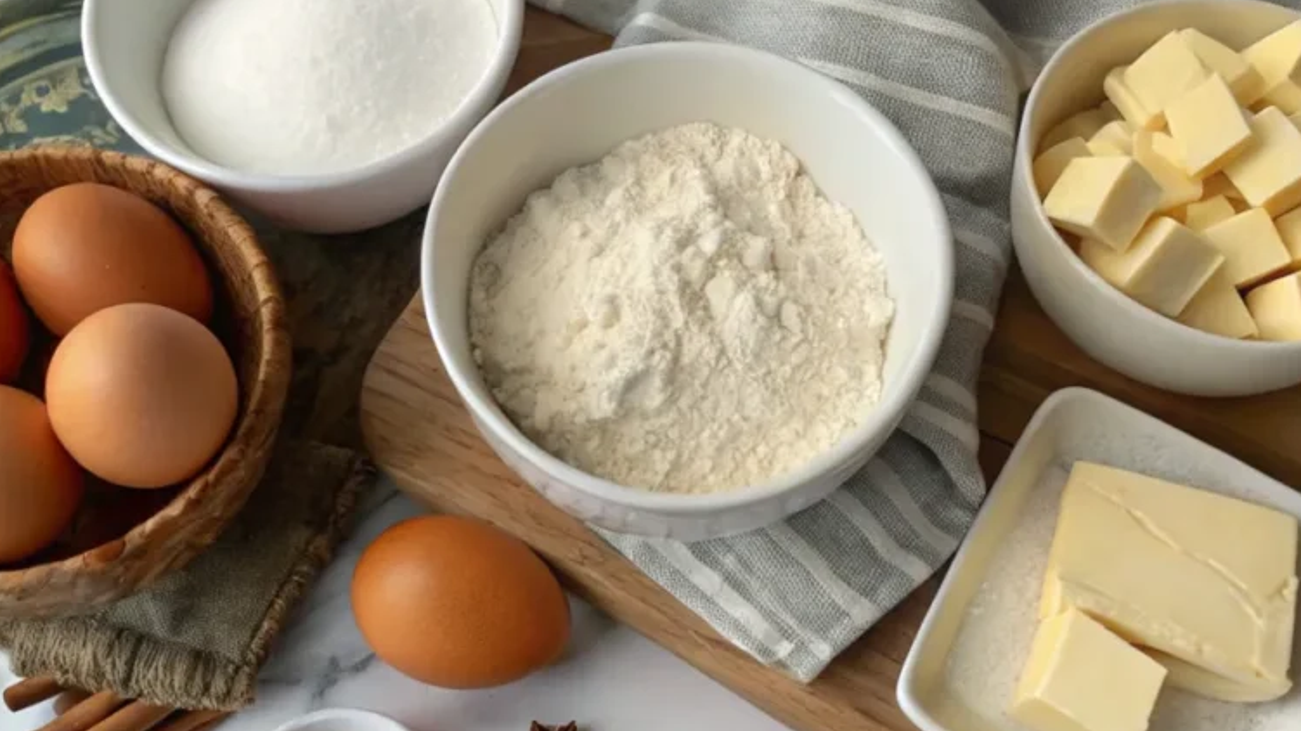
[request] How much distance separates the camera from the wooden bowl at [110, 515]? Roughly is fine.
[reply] approx. 19 in
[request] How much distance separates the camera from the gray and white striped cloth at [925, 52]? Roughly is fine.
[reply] approx. 21 in
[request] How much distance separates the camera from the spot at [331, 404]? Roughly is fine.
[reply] approx. 21 in
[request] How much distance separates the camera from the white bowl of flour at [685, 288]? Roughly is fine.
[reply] approx. 19 in
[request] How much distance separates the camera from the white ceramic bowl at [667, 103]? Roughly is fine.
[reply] approx. 20 in
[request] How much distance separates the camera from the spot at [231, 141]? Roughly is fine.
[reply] approx. 21 in
